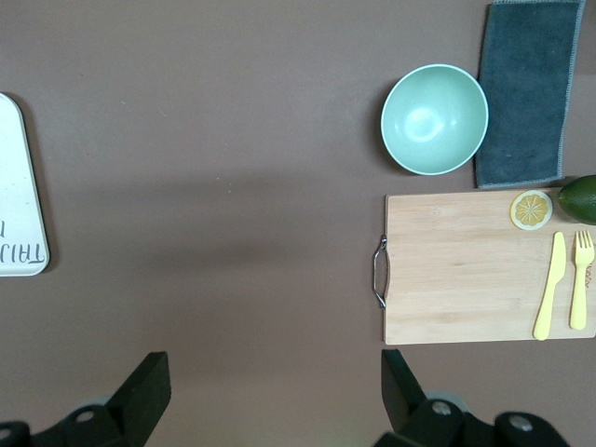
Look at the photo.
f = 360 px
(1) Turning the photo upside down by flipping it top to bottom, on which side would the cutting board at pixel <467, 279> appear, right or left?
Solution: right
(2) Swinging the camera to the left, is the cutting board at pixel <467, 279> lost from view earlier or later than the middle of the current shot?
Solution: earlier
